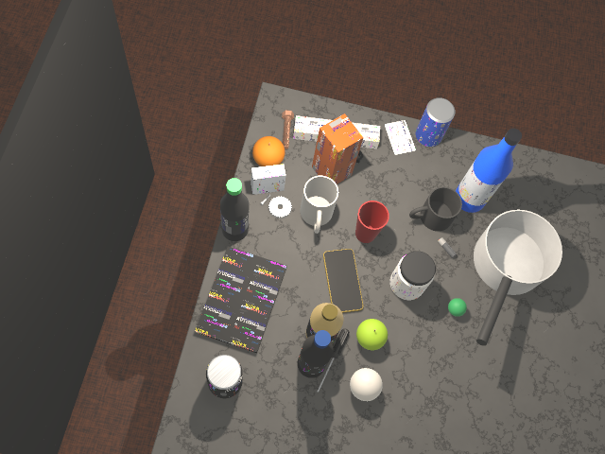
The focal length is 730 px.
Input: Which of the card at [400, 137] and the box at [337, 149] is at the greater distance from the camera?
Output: The card is farther.
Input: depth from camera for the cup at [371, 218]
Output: 1.63 meters from the camera.
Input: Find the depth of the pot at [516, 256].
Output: I'd estimate 1.66 meters.
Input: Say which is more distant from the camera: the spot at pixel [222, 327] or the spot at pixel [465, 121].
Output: Probably the spot at pixel [465, 121].
